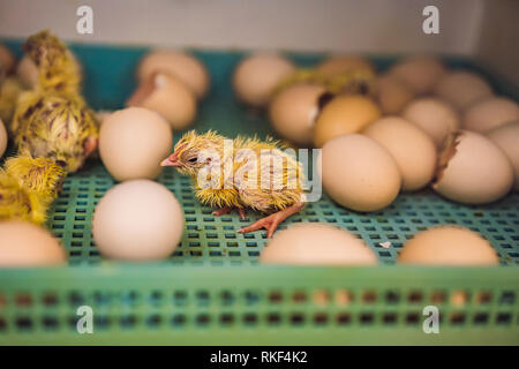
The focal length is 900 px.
Tell me if the newly hatched chick at x=241, y=175 would slide into a 70 millimetres opening without touching the sides.
=> yes
gripper aperture needed for the white egg at x=137, y=221 in mm?
=> 44 millimetres
How long is the brown egg at x=316, y=247 in actual size in mm?
=> 52 millimetres
